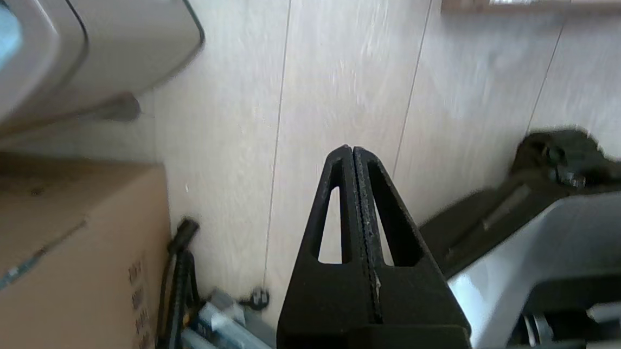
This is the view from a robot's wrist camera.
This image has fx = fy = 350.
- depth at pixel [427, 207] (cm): 60.9
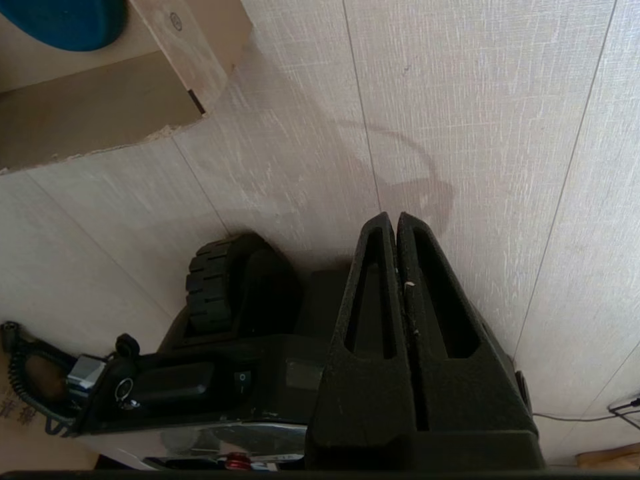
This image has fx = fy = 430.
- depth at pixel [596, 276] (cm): 53.4
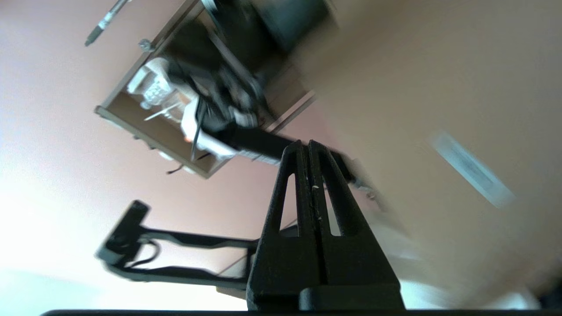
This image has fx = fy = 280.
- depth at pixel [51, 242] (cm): 126.7
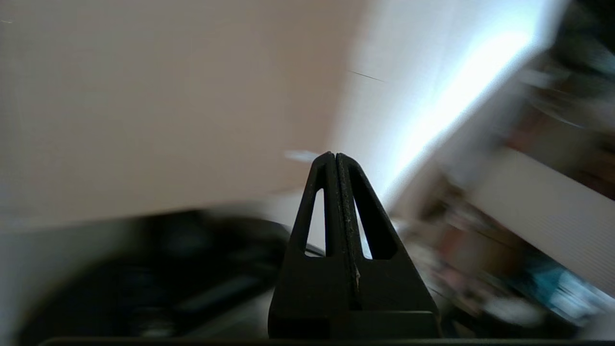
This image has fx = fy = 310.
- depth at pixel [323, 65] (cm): 55.1
